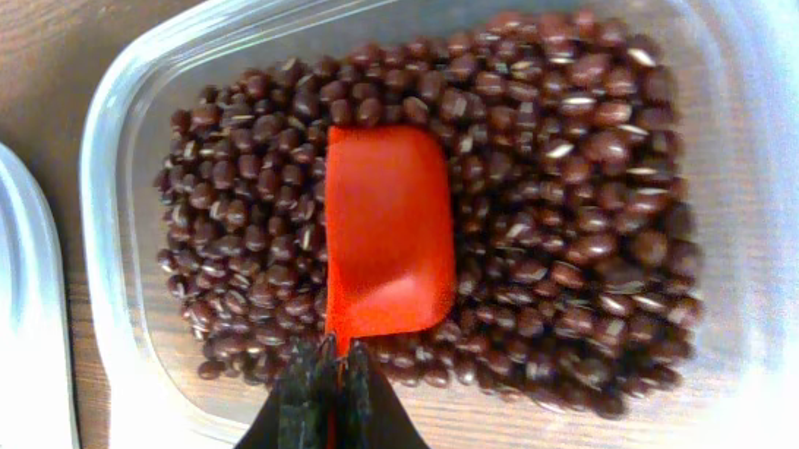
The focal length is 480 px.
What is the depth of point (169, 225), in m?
0.15
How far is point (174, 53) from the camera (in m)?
0.12
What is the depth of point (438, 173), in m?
0.11
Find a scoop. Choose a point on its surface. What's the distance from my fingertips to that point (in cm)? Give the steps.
Where the fingertips would meet: pixel (340, 367), depth ≈ 9.5 cm
Scoop: pixel (389, 221), depth ≈ 10.5 cm
Forward = object depth - fingertip depth = 10.5 - 9.5 = 1.0 cm
Right of the fingertips ≈ 1.1 cm
Down from the fingertips ≈ -2.8 cm
Total distance = sqrt(forward^2 + right^2 + down^2) = sqrt(1.0^2 + 1.1^2 + (-2.8)^2) = 3.2 cm
